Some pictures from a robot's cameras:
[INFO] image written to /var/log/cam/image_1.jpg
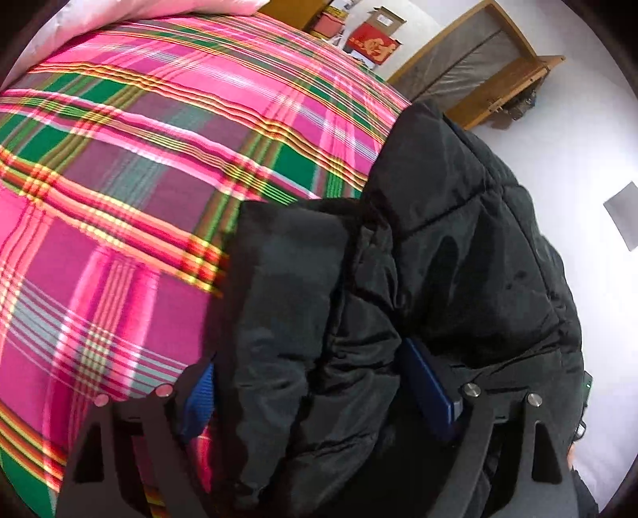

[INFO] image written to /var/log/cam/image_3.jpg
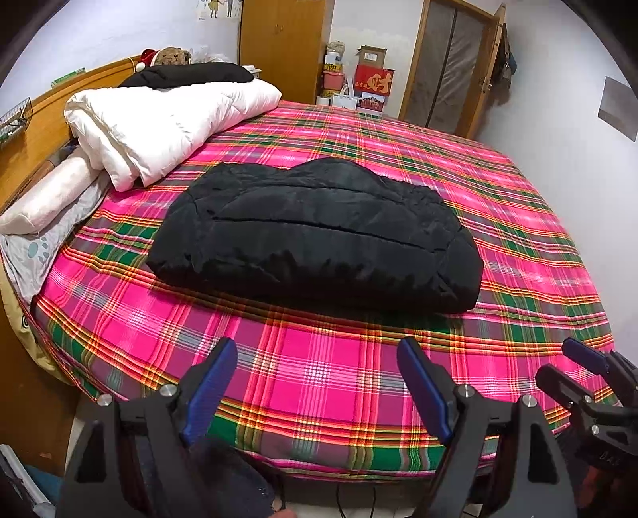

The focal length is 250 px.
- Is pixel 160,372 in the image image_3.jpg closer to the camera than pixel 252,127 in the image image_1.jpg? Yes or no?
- No
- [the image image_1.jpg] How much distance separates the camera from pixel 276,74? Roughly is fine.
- About 25 centimeters
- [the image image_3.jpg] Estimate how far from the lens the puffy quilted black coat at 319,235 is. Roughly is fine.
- About 29 centimeters
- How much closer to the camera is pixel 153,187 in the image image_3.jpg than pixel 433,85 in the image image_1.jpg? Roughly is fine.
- 139 centimeters
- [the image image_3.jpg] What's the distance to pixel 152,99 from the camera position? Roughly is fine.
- About 47 centimeters
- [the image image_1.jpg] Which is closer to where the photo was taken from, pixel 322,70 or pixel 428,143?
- Pixel 428,143
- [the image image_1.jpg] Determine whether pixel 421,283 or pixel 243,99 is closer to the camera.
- Pixel 421,283
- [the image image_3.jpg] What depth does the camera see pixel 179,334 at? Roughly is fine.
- About 29 centimeters
